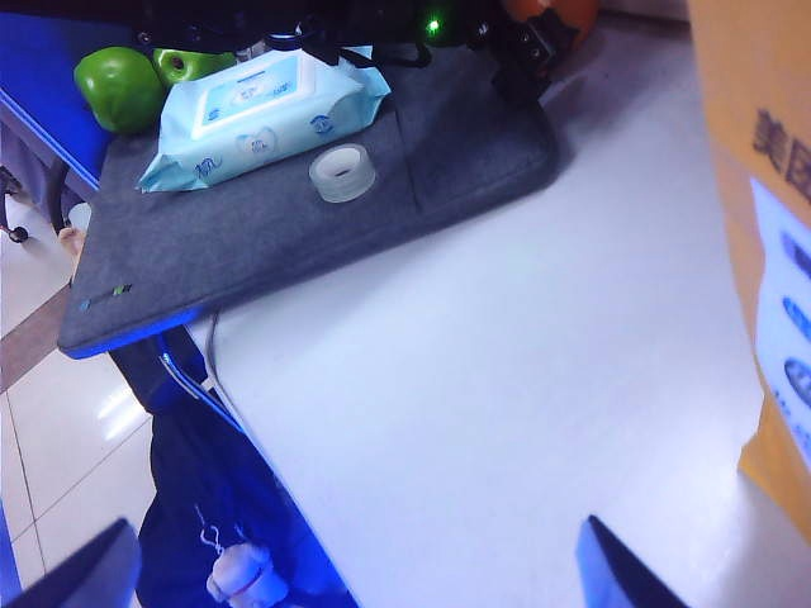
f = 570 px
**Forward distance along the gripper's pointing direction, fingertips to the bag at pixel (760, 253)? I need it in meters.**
approx. 0.041 meters

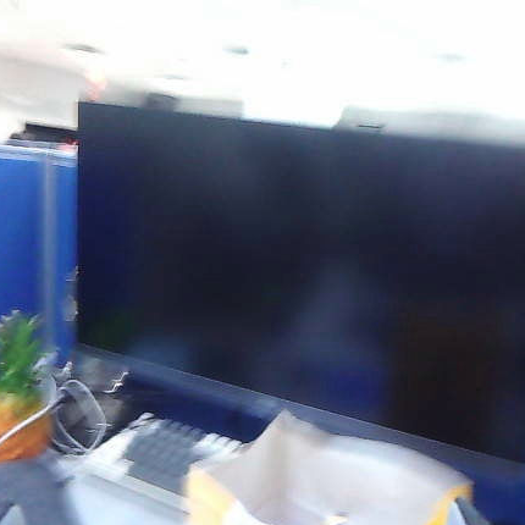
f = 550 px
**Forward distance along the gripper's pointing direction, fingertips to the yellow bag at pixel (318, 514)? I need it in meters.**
approx. 0.204 meters

